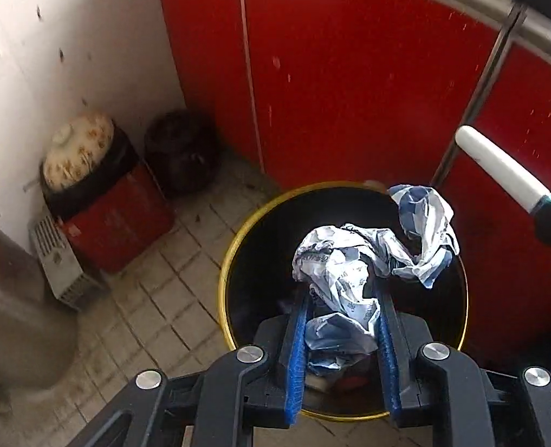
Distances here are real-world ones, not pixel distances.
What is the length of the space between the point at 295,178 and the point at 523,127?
1.669 ft

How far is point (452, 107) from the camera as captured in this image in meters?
0.292

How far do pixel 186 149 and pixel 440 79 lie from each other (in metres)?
0.676

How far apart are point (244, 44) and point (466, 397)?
59.3 centimetres

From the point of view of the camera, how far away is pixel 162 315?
0.809 metres

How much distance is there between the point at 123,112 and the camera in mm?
853

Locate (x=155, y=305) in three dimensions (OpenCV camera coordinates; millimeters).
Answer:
(-324, 214, 824)

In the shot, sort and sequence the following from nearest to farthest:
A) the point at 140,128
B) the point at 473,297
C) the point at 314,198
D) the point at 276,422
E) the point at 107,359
the point at 276,422, the point at 314,198, the point at 473,297, the point at 107,359, the point at 140,128

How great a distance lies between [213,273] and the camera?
2.818 ft

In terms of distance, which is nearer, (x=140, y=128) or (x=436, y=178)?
(x=436, y=178)

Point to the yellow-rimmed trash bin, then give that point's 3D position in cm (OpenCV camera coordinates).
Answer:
[229, 269], at (-4.5, 4.4, 31.8)

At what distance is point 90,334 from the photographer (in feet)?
2.592

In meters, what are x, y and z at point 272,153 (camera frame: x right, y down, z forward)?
(-0.009, -0.152, 0.720)

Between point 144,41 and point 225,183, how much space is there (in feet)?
1.584

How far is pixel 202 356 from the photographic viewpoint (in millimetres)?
750

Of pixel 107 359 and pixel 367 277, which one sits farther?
pixel 107 359

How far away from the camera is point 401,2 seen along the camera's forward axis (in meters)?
0.254

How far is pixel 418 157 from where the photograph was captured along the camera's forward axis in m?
0.381
